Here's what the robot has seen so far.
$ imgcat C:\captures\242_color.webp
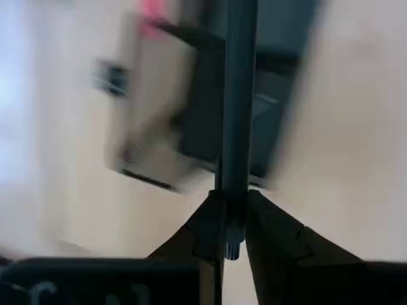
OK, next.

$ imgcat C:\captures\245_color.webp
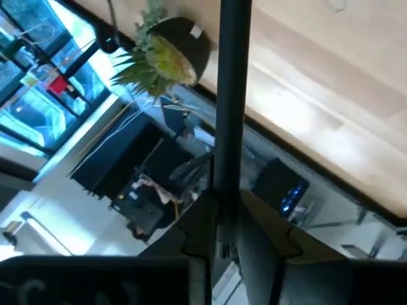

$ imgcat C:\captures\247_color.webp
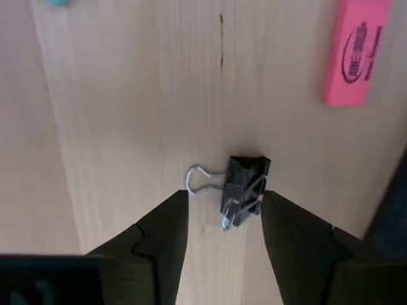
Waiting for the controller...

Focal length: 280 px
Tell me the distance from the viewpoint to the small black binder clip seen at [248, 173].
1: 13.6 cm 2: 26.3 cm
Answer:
1: 13.6 cm
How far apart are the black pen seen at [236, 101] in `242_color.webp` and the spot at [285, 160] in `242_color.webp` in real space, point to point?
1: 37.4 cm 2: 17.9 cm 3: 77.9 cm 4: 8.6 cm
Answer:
2: 17.9 cm
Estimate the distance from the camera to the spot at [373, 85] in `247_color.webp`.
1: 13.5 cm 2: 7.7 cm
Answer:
1: 13.5 cm
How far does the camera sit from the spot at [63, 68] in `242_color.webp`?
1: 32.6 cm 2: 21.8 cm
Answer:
1: 32.6 cm
